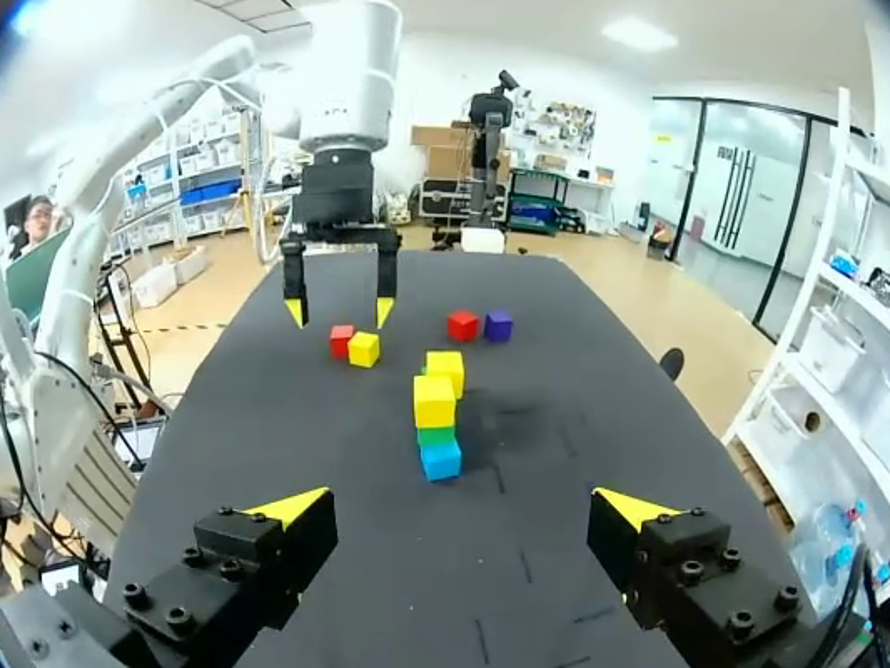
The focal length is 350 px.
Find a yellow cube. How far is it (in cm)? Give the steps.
Location: (433, 391)
Endpoints: (434, 376), (434, 426)
Size in pixels = 426 − 376 = 50 px
True size ≈ 4.0 cm
Distance from the camera = focal length × true size / size in pixels = 350 × 4.0 / 50 = 28.0 cm
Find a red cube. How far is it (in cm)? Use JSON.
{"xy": [461, 323], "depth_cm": 48.0}
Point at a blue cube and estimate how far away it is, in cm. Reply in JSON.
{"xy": [439, 458], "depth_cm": 29.3}
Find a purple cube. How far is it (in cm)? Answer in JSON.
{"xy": [500, 323], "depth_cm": 49.4}
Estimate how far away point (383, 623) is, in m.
0.197
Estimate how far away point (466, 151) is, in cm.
292.2
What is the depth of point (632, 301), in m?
2.616
